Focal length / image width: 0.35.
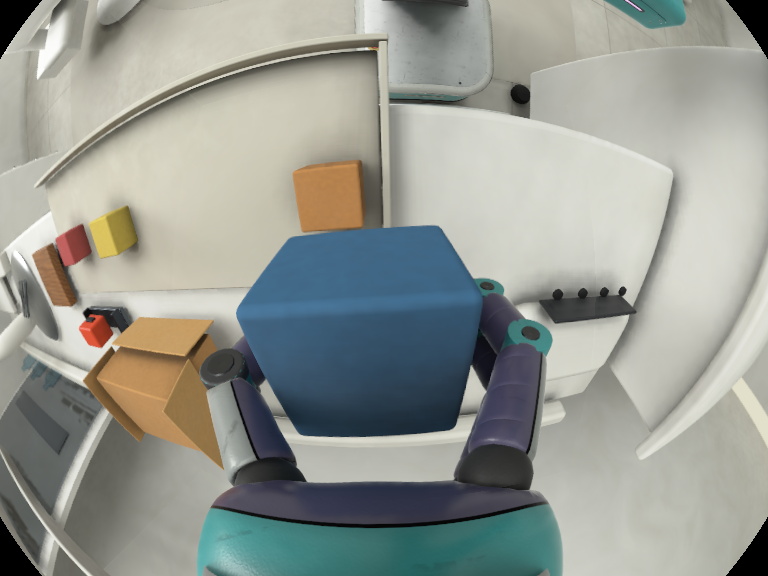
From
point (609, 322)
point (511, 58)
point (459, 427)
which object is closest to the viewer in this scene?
point (609, 322)

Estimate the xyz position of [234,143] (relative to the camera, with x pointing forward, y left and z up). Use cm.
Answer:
(23.5, 16.4, 15.9)

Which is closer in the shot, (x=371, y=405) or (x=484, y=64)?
(x=371, y=405)

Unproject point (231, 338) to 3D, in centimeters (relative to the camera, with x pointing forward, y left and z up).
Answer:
(39.7, 25.6, -8.5)

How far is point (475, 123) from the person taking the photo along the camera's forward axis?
24.1 cm

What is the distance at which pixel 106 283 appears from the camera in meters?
0.322

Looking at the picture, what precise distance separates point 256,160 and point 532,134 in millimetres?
312

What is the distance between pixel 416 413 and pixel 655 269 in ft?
1.915

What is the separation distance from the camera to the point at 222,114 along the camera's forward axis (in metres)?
0.215

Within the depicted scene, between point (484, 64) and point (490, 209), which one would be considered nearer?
point (490, 209)

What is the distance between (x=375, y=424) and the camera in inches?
3.18

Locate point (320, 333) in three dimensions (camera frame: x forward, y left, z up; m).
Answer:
(0.059, 0.014, -0.010)

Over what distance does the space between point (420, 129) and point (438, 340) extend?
10.17 inches

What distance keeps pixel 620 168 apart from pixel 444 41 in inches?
26.52

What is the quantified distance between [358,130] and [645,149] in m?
0.565

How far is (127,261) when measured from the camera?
0.302m

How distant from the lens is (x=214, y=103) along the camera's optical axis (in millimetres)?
207

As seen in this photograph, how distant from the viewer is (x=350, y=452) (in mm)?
1170

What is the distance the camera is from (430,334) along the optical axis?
6.0 cm

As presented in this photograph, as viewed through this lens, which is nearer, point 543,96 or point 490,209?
point 490,209

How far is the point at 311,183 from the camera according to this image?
8.62 inches

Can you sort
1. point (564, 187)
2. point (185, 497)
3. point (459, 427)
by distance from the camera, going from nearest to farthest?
point (564, 187), point (459, 427), point (185, 497)

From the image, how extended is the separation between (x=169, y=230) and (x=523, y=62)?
130.3cm
